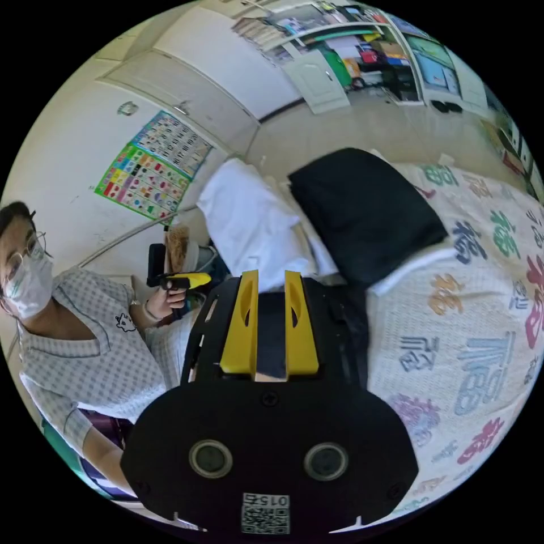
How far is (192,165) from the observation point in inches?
51.57

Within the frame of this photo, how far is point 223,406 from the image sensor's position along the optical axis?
0.04m

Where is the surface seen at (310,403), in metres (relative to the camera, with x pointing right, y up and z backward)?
(0.012, -0.042, -0.043)

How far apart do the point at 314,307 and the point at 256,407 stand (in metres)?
0.06

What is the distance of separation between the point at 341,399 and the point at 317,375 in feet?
0.05

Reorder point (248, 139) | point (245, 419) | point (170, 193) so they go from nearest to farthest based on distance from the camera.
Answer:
1. point (245, 419)
2. point (170, 193)
3. point (248, 139)

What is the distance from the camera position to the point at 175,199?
1.30 m

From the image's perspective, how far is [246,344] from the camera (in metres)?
0.07

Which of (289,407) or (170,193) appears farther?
(170,193)

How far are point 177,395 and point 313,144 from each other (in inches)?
67.61

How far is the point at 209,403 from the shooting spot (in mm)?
41

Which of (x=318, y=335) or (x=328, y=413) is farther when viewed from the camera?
(x=318, y=335)

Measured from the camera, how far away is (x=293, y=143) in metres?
1.28

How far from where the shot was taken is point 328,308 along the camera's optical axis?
0.09 meters

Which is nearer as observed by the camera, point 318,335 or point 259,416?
point 259,416

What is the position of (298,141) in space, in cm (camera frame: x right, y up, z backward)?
(24.1, 135.2, -124.5)

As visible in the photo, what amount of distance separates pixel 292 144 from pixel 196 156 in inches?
40.29

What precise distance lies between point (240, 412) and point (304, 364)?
0.03 meters

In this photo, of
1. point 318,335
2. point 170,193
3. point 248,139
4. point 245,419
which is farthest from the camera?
point 248,139

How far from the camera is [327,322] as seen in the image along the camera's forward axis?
0.252 feet

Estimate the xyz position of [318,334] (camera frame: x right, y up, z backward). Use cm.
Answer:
(2.1, -2.7, -7.1)

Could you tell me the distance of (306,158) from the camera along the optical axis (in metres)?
1.16

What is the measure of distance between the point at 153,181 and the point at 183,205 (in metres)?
0.40
